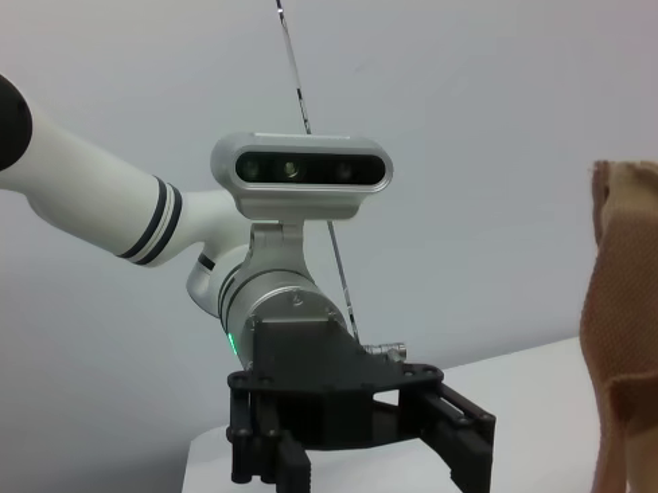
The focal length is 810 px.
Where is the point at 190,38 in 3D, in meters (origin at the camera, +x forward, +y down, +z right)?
(0.806, -0.207, -0.137)

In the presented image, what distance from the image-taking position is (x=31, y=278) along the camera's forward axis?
2.705 ft

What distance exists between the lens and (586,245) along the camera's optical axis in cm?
88.3

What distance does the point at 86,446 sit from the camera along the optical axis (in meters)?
0.86

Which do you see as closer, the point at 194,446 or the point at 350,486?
the point at 350,486

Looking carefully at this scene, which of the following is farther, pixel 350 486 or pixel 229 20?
pixel 229 20

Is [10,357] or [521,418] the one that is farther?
[10,357]

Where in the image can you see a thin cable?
(295,74)

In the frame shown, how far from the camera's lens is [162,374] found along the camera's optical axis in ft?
2.81

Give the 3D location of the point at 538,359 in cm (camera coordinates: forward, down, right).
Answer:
(86.7, 11.9, 22.1)

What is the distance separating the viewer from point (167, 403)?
2.826 ft

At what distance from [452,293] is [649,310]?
1.825ft

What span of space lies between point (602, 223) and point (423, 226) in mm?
515

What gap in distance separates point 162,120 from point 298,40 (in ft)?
0.52

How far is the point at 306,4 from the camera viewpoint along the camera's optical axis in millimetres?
812

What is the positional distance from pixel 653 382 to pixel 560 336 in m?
0.59

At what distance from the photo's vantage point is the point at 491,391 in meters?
0.81

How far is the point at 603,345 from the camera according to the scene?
32.9 cm
